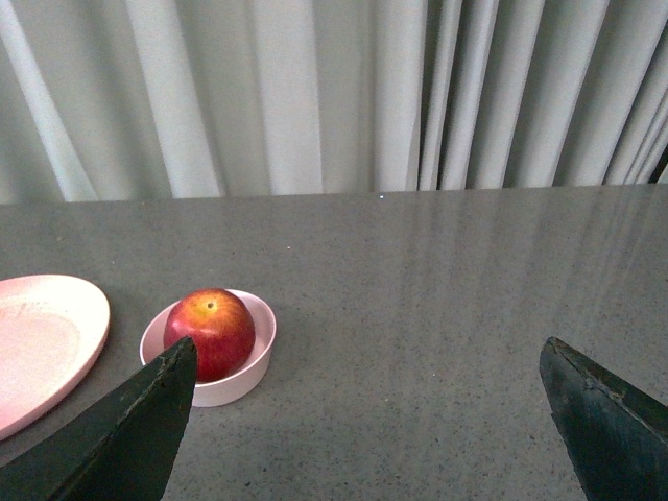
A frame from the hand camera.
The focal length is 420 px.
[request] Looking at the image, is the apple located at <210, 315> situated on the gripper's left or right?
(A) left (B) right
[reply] (A)
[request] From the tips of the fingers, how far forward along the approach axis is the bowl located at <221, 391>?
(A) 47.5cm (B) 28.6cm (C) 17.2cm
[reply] (C)
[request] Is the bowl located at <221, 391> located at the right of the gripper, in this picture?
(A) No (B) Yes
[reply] (A)
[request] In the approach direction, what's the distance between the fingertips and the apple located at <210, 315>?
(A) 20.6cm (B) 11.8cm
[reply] (A)
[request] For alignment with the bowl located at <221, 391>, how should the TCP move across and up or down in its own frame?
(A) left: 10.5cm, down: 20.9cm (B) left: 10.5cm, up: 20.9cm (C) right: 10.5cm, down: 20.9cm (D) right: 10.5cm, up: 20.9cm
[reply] (A)
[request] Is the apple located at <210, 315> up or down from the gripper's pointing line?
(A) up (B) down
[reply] (B)
